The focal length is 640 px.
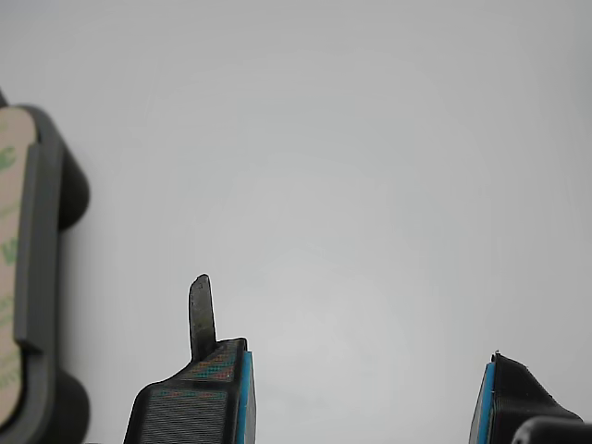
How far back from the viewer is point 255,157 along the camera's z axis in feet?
0.951

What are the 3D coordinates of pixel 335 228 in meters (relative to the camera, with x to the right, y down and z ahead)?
(0.012, -0.003, 0.273)

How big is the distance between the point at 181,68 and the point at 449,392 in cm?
20.6

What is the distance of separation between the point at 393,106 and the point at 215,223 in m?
0.102

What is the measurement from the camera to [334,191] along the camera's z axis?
28.0cm

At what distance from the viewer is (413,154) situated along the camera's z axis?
0.289 meters

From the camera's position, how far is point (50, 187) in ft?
0.861

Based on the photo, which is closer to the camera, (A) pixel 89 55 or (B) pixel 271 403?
(B) pixel 271 403

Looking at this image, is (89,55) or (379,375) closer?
(379,375)

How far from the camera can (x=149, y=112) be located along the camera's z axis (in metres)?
0.305

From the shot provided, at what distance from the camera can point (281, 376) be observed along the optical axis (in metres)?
0.251

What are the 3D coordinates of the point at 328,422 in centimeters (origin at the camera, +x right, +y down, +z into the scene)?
(0.9, 7.3, 24.2)

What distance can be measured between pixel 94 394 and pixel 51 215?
8.0 cm

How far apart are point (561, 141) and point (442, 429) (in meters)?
0.153

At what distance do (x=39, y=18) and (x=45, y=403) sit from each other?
25.2 cm

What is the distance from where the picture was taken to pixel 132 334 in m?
0.263

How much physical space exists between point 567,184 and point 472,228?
0.057m

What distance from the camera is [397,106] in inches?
11.85

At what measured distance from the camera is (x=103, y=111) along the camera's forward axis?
1.013 ft

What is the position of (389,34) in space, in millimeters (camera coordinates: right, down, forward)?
(44, -108, 322)
